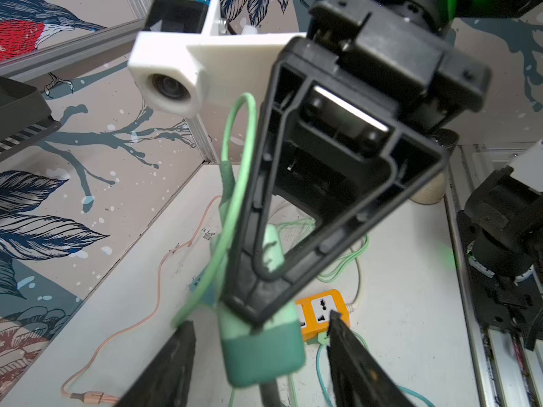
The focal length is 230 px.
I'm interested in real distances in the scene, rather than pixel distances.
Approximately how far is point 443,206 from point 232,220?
52.7 cm

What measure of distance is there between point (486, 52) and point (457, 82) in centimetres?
56.0

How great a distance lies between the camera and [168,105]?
0.120m

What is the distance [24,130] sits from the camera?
12.87 inches

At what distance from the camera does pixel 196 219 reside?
2.052 ft

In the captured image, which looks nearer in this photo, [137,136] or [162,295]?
[162,295]

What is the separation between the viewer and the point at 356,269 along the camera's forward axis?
419 millimetres

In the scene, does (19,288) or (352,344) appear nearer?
(352,344)

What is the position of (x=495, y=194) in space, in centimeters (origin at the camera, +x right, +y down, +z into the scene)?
(27.7, -1.1, 29.8)

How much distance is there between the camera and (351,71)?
0.257 ft

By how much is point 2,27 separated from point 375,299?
80.5cm

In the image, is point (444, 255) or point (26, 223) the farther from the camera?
point (26, 223)

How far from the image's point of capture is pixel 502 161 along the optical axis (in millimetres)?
510

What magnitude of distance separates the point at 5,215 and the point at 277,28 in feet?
2.221

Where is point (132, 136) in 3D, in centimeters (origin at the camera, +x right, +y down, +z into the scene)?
(-40.0, -18.0, 63.3)

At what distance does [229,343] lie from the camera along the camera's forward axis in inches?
2.87

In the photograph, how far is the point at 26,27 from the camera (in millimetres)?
421
